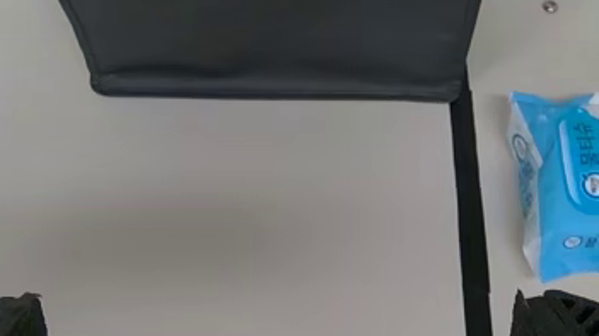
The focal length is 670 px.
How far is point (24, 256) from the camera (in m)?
0.476
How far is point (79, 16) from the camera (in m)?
0.468
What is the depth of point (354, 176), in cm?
50.7
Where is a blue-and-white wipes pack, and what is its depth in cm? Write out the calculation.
Pixel: (584, 202)
Endpoints: (570, 100), (595, 272)
Apparent size = √((595 - 570)² + (272 - 100)²) = 174 px
Physical size ≈ 12.6 cm
Depth = focal length · physical size / apparent size = 670 · 12.6 / 174 = 48.5 cm
